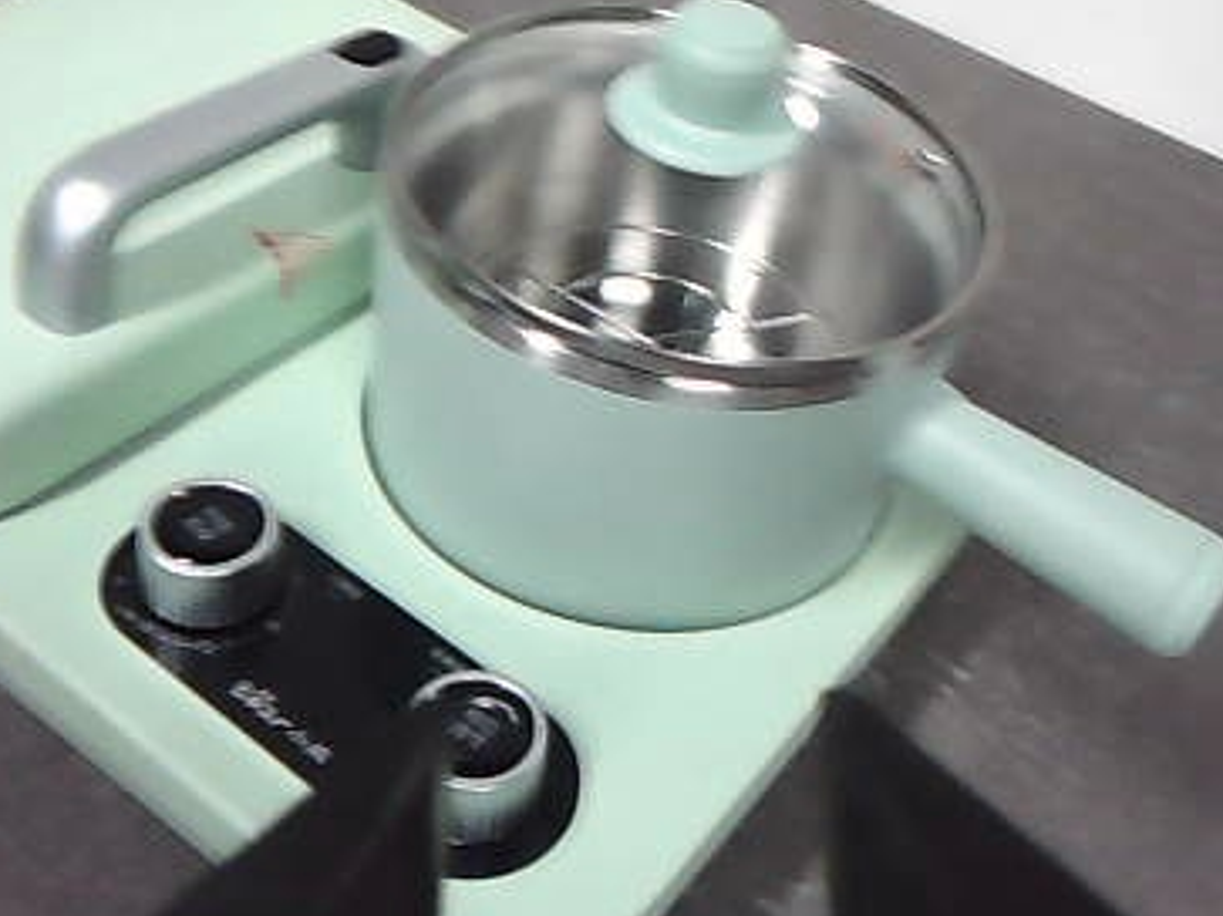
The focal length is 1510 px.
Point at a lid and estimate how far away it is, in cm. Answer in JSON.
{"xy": [732, 170], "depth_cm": 35.9}
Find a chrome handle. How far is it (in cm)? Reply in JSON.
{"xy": [345, 82], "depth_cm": 42.8}
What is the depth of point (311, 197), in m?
0.44
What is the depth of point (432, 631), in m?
0.38
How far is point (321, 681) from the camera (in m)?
0.36
